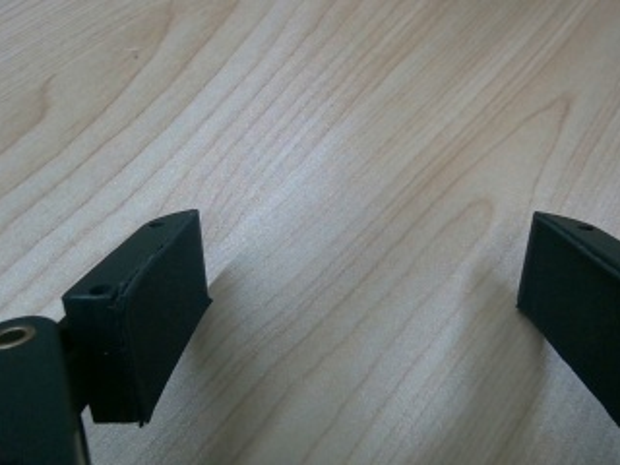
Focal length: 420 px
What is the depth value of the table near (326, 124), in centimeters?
Depth: 13 cm.
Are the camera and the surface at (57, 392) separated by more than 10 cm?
no
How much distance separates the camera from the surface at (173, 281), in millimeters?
Approximately 78 mm.
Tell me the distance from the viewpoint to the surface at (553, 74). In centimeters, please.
Estimated at 13 cm.
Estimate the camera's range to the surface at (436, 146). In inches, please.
That's 5 in.
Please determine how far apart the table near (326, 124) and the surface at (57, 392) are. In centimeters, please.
Around 10 cm, point to point.
